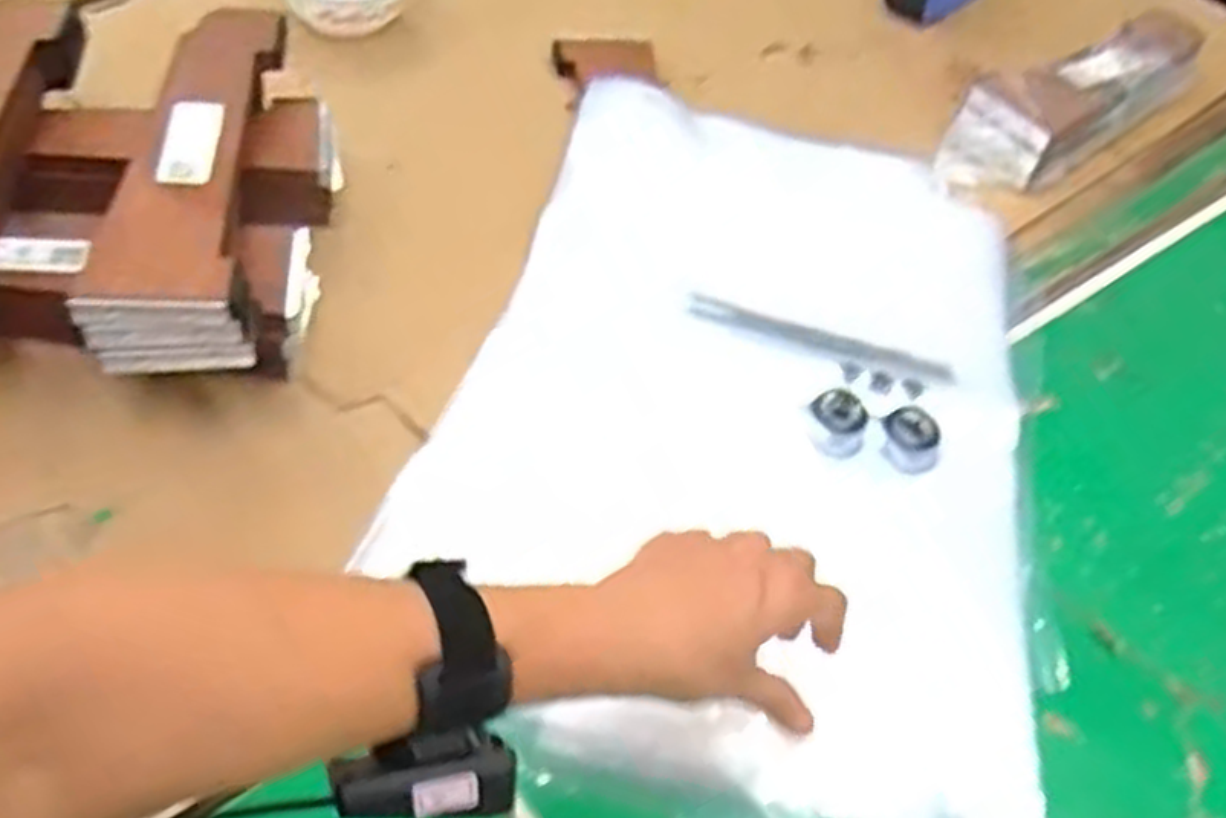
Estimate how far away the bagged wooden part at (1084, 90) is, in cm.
92.4
